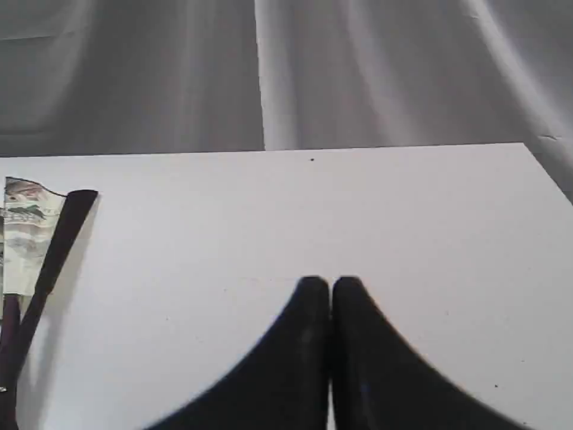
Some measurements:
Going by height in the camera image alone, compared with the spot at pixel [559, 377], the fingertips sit higher.
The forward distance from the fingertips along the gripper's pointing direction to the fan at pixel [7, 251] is 30.9 cm.
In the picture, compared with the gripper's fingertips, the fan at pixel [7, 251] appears higher.
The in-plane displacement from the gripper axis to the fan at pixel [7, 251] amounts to 26.7 cm left and 13.6 cm down.
